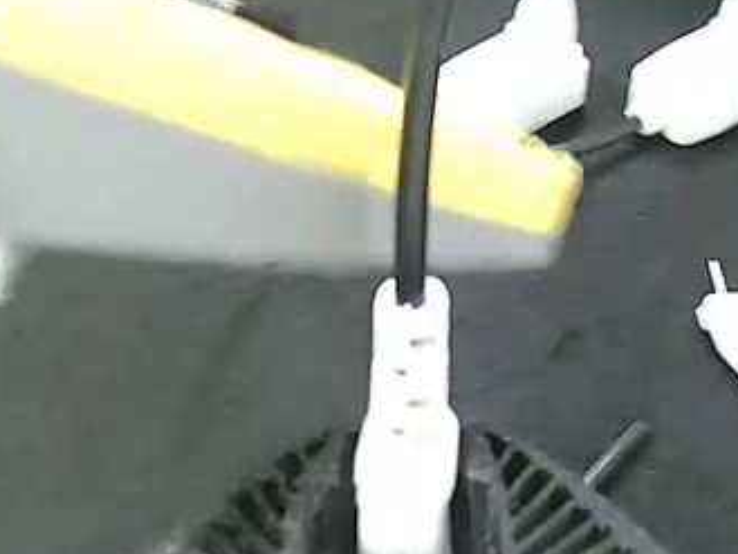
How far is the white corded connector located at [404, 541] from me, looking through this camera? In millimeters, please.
117 mm

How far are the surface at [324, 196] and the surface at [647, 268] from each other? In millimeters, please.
191 mm

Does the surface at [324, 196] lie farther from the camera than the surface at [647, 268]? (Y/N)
N

